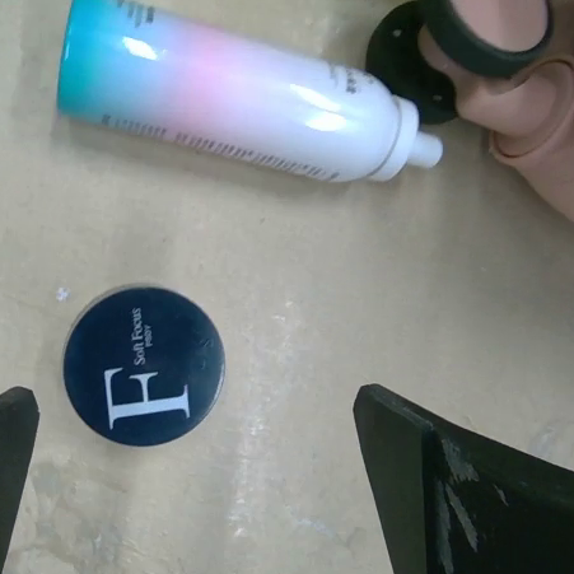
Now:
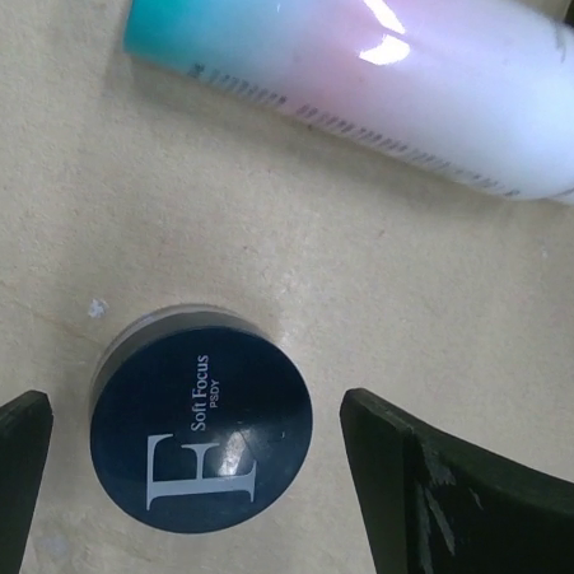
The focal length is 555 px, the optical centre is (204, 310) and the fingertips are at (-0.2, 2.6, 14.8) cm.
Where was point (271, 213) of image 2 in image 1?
[180, 214]
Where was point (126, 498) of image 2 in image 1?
[96, 421]
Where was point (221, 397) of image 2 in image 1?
[153, 338]
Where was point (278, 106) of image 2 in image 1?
[162, 136]
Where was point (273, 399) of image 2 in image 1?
[192, 337]
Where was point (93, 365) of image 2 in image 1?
[63, 336]
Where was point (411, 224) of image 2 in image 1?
[284, 212]
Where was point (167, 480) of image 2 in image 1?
[122, 404]
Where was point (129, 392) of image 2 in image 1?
[87, 340]
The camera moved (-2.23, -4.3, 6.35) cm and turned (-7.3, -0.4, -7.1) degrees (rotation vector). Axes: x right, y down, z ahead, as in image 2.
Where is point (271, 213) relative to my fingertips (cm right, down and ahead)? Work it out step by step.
In image 1: (180, 214)
Lens distortion: small
With the camera's turn undone = (180, 214) rotated by (7.3, 0.4, 7.1) degrees = (200, 137)
Disparity in y = 137 - 213 = -76 px
Pixels from centre = 137 - 310 = -173 px
Depth = (focal length × move down - pixels from centre × move ahead) / disparity = (555 × (-4.3) - (-173) × 6.35) / (-76) = (-2386.5 - (-1098.55)) / (-76) = -1287.95 / (-76) = 16.9 cm
Right of the camera = (x - centre x) × depth / focal length = (271 - 204) × 16.9 / 555 = 2.0 cm
Down from the camera = (y - centre y) × depth / focal length = (213 - 310) × 16.9 / 555 = -3.0 cm
Offset = (right, down, depth) - fingertips = (2.0, -3.0, 16.9) - (-0.2, 2.6, 14.8) = (2.2, -5.6, 2.1) cm
Between the fingers? no
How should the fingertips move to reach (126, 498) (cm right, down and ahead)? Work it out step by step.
In image 1: (96, 421)
Lens distortion: small
With the camera's turn undone = (96, 421) rotated by (7.3, 0.4, 7.1) degrees = (93, 335)
Disparity in y = 335 - 498 = -163 px
Pixels from centre = 335 - 310 = 25 px
Depth = (focal length × move down - pixels from centre × move ahead) / disparity = (555 × (-4.3) - 25 × 6.35) / (-163) = (-2386.5 - 158.75) / (-163) = -2545.25 / (-163) = 15.6 cm
Right of the camera = (x - centre x) × depth / focal length = (126 - 204) × 15.6 / 555 = -2.2 cm
Down from the camera = (y - centre y) × depth / focal length = (498 - 310) × 15.6 / 555 = 5.3 cm
Offset = (right, down, depth) - fingertips = (-2.2, 5.3, 15.6) - (-0.2, 2.6, 14.8) = (-2.0, 2.7, 0.8) cm
Between the fingers? no
